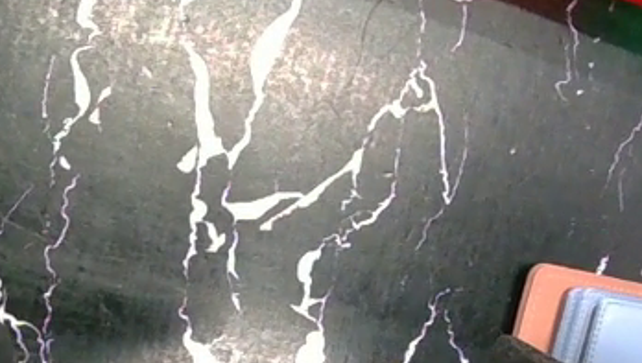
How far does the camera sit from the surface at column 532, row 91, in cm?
24.9 centimetres
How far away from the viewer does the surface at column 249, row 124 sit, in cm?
21.5 centimetres
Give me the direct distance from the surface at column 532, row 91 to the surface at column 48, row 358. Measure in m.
0.160 metres
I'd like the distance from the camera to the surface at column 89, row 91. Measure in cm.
19.8 centimetres
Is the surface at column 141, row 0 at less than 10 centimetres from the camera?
nope
